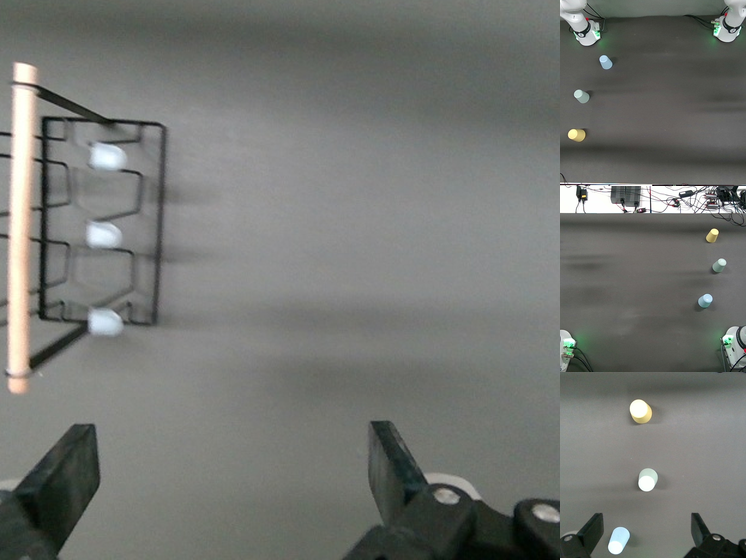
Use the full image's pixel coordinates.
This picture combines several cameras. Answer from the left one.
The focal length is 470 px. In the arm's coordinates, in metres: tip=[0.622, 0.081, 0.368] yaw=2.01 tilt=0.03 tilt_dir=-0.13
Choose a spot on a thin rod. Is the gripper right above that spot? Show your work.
Thin rod: pixel (22, 224)
Spot straight below the gripper: (260, 295)
Offset right in the picture ≈ -0.176 m
Offset up in the picture ≈ 0.083 m
Picture right, in the arm's axes = (cos(yaw), sin(yaw)) = (cos(2.01), sin(2.01)) = (-0.425, 0.905)
Picture up, in the arm's axes = (-sin(yaw), cos(yaw)) = (-0.905, -0.425)
Move = offset right · picture right + offset up · picture up = -0.176 · (-0.425, 0.905) + 0.083 · (-0.905, -0.425) = (0.000, -0.195) m
Goal = tip + move = (0.622, 0.081) + (0.000, -0.195) = (0.622, -0.114) m
Distance to move = √(0.000² + (-0.195)²) = 0.195 m
Lined up (within 0.02 m)? 0.195 ≥ 0.02, so no
